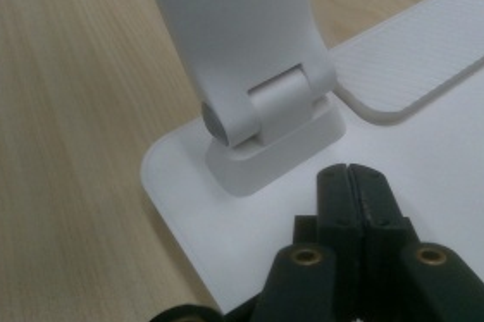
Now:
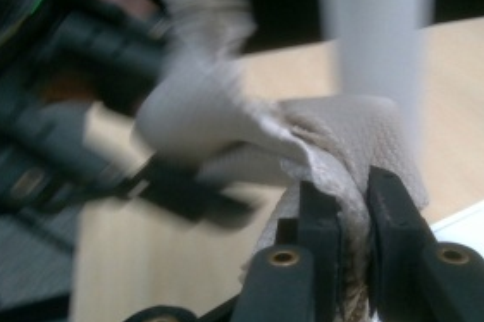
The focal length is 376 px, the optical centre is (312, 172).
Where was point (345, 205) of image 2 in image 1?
moved
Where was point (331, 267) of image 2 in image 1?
on the gripper
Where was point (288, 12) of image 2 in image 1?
out of view
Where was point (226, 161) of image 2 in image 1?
out of view
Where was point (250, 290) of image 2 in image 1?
on the gripper
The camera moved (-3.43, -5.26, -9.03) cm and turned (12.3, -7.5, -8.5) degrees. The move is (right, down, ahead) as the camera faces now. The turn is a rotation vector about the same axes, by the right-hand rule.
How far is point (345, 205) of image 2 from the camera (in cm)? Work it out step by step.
Same point in image 1: it moved, so can't triangulate
Depth by eye ≈ 8.0 cm
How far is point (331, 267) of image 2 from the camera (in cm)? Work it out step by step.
Same point in image 1: it moves with the camera, so can't triangulate
Depth by eye ≈ 7.2 cm
